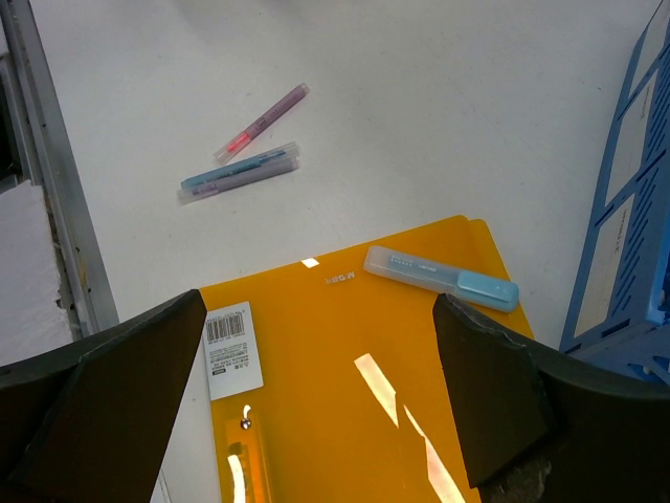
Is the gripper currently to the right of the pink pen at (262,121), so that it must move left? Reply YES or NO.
YES
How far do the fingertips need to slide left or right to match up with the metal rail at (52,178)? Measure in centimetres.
Around 31.3 cm left.
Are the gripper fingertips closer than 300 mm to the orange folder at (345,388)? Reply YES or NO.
YES
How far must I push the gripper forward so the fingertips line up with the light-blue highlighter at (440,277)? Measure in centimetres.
Close to 10.5 cm.
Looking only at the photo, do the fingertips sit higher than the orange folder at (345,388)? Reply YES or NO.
YES.
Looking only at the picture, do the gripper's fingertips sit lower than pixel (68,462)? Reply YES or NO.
NO.
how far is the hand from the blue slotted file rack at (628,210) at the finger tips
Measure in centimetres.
I estimate 21.5 cm.
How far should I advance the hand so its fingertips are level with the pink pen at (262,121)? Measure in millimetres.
About 290 mm, forward only.
